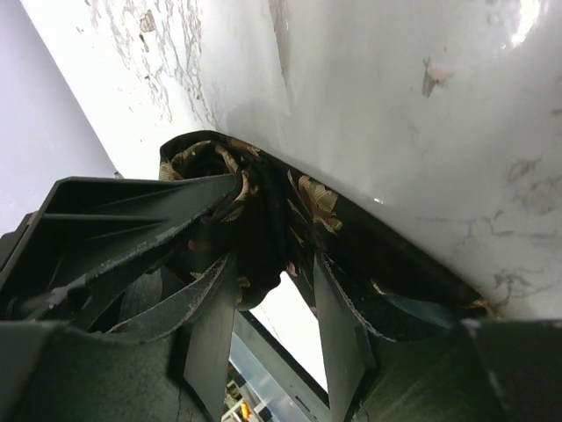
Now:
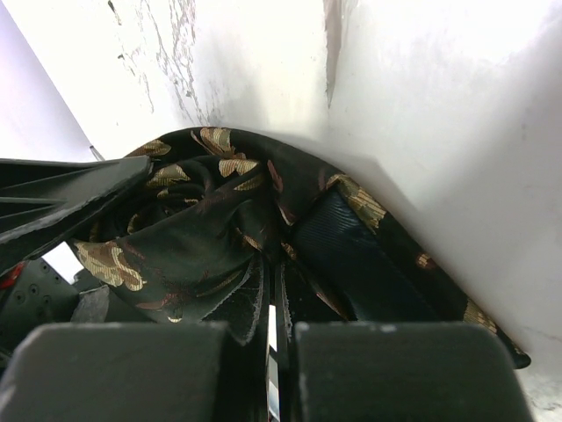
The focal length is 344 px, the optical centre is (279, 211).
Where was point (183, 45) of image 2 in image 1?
[194, 59]
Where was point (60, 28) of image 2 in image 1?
[97, 63]
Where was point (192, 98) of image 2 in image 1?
[201, 100]
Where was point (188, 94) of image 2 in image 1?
[198, 97]
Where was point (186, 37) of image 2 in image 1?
[195, 52]
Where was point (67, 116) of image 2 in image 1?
[95, 145]
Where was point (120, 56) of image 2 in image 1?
[147, 77]
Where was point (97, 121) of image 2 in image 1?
[122, 143]
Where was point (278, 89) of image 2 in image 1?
[256, 79]
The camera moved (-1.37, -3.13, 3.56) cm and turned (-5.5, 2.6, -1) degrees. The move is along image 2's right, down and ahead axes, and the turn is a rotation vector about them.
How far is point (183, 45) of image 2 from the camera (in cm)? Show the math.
In image 1: (194, 59)
Lens distortion: small
With the camera's turn undone = (194, 59) rotated by (5.5, -2.6, 1) degrees = (176, 14)
Shift in y = 14 - 45 = -31 px
Pixels from centre = 14 - 211 = -197 px
Depth = (focal length * move down - pixels from centre * move ahead) / shift = (344 * (-3.13) - (-197) * 3.56) / (-31) = (-1076.72 - (-701.32)) / (-31) = -375.4 / (-31) = 12.1 cm
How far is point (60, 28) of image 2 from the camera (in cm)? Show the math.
In image 1: (97, 63)
Lens distortion: small
With the camera's turn undone = (97, 63) rotated by (5.5, -2.6, 1) degrees = (70, 14)
Shift in y = 14 - 28 = -14 px
Pixels from centre = 14 - 211 = -197 px
Depth = (focal length * move down - pixels from centre * move ahead) / shift = (344 * (-3.13) - (-197) * 3.56) / (-14) = (-1076.72 - (-701.32)) / (-14) = -375.4 / (-14) = 26.8 cm
